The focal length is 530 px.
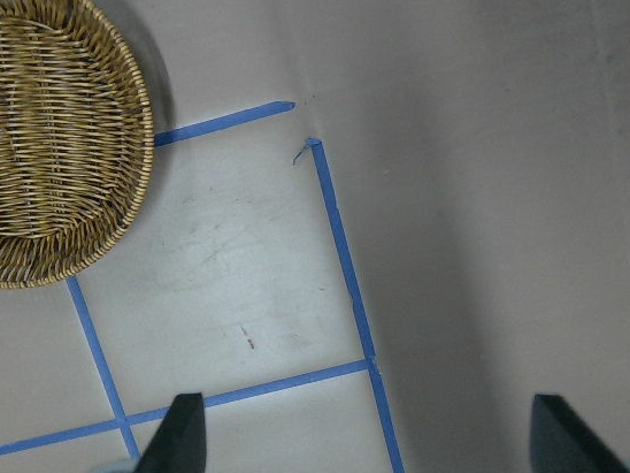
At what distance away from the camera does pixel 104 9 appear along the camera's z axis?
1.370 feet

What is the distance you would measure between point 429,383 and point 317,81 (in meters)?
0.280

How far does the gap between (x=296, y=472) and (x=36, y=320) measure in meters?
0.272

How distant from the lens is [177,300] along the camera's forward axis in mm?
464

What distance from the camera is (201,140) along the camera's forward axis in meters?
0.437

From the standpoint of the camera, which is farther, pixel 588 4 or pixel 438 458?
pixel 438 458

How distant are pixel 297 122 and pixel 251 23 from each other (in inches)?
3.33

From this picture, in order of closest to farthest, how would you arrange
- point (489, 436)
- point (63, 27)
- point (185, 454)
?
point (185, 454), point (63, 27), point (489, 436)

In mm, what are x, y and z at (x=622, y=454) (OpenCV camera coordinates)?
(284, 201, 491)

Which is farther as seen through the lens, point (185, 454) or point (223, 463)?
point (223, 463)

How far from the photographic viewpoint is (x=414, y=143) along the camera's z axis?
437mm

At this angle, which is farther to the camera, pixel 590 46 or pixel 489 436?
pixel 489 436

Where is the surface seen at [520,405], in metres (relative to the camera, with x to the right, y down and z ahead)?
(0.185, 0.153, 0.482)

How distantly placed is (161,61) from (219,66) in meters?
0.046

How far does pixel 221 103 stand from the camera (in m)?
0.431

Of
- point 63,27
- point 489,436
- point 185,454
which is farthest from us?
point 489,436

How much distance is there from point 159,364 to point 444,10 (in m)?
0.383

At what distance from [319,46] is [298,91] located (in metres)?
0.038

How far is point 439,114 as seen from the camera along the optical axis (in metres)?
0.432

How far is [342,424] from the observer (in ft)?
1.594

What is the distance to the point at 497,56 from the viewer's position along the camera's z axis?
1.389 ft

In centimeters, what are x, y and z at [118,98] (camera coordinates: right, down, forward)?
(-15.5, -10.9, 42.0)

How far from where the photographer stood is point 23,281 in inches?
16.91
